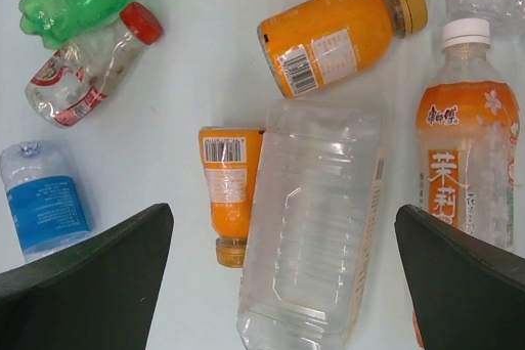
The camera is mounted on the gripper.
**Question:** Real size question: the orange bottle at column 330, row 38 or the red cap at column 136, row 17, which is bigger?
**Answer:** the orange bottle

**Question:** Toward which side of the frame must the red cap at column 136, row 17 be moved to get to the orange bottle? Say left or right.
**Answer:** right

